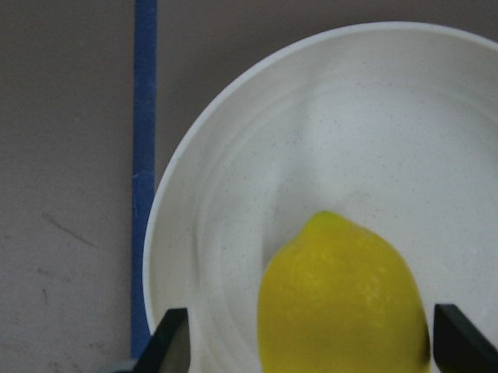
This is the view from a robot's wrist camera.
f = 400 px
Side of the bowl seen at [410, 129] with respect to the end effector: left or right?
right
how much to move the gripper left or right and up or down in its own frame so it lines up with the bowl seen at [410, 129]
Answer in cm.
4.7 to the right, 7.3 up
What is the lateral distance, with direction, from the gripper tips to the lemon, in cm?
0.8 to the right
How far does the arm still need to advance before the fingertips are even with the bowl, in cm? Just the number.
2.7
